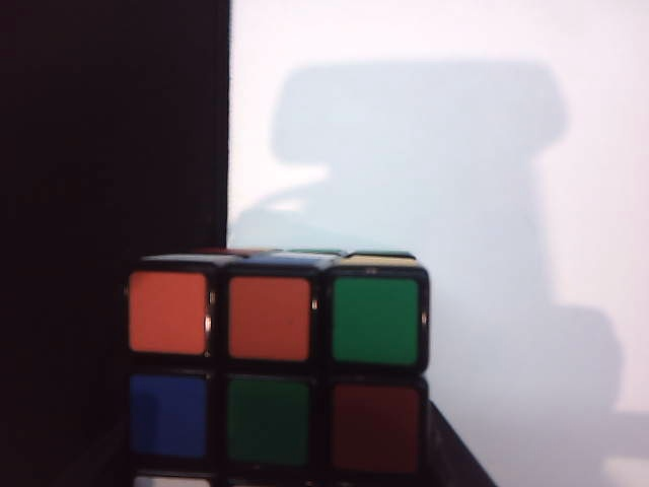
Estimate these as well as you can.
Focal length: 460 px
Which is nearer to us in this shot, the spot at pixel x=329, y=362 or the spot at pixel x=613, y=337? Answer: The spot at pixel x=329, y=362.
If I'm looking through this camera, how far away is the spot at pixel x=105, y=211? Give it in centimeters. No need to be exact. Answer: 15 centimeters.
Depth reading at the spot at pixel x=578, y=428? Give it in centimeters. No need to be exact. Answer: 14 centimeters.
